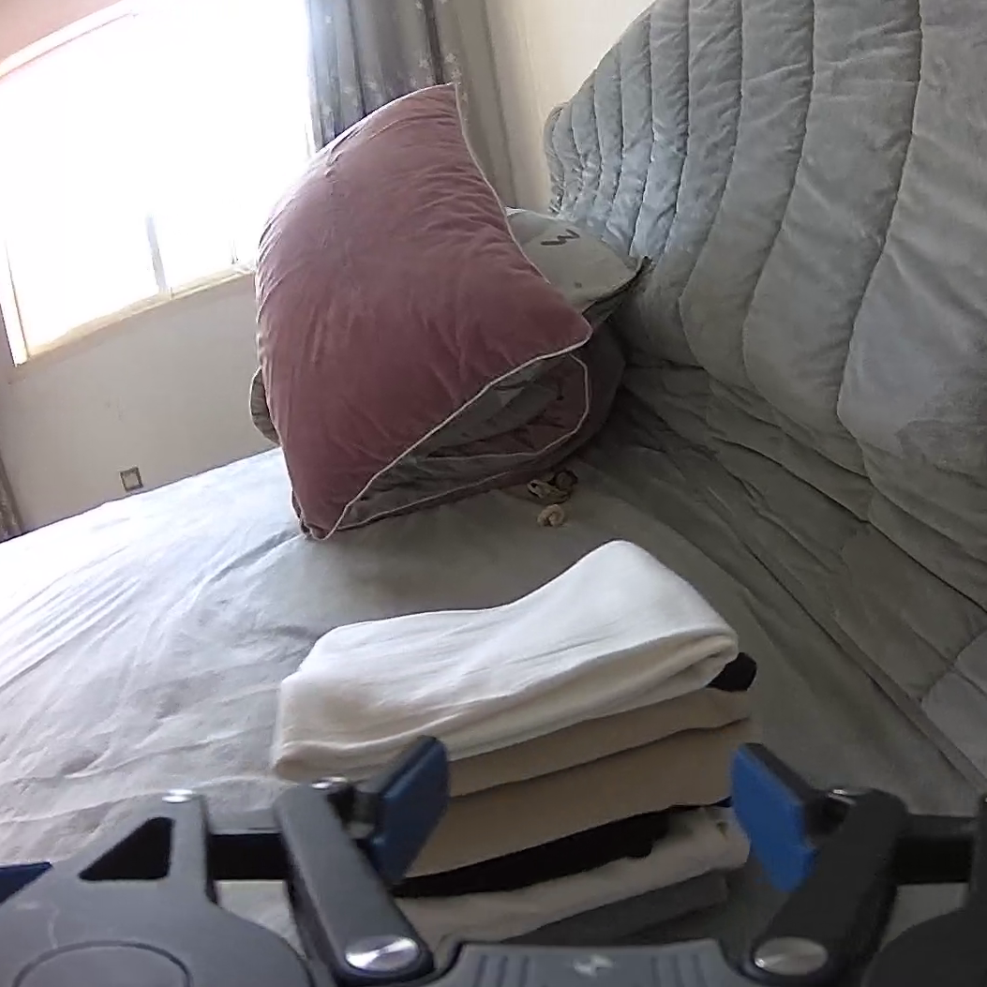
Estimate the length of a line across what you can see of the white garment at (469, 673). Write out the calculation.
Real span ≈ 17.8 cm
Edges: (276, 734), (705, 600)
Span in the image = √((705 - 276)² + (734 - 600)²) = 449 px
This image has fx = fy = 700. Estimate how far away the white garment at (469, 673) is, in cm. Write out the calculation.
Distance from the camera = focal length · real span / span in the image = 700 · 17.8 / 449 = 27.8 cm
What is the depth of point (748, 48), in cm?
51.9
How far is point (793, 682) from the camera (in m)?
0.452
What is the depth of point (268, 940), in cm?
5.5
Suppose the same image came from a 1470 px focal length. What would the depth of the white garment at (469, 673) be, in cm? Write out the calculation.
Distance from the camera = focal length · real span / span in the image = 1470 · 17.8 / 449 = 58.3 cm
